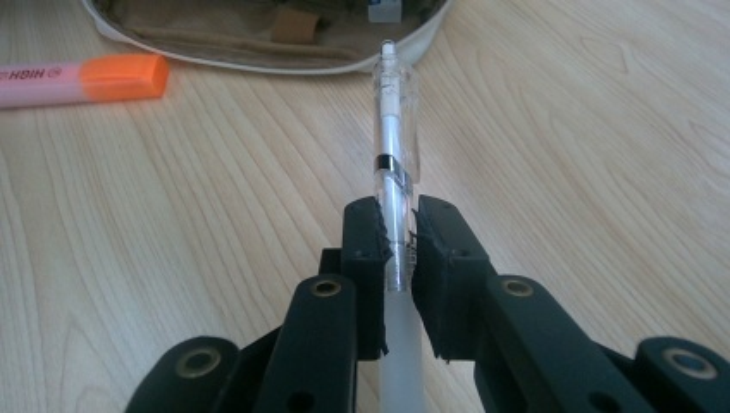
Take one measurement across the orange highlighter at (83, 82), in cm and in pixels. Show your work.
Actual size ≈ 2.0 cm
Opposite edges: (82, 63), (85, 101)
Apparent size = √((85 − 82)² + (101 − 63)²) = 38 px
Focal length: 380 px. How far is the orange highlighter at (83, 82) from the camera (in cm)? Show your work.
Distance from the camera = focal length × actual size / apparent size = 380 × 2.0 / 38 = 20.0 cm
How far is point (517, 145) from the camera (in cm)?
17.6
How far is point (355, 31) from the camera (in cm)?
20.3
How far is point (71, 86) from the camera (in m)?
0.201
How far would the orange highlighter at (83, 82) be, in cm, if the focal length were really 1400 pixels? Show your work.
Distance from the camera = focal length × actual size / apparent size = 1400 × 2.0 / 38 = 73.7 cm
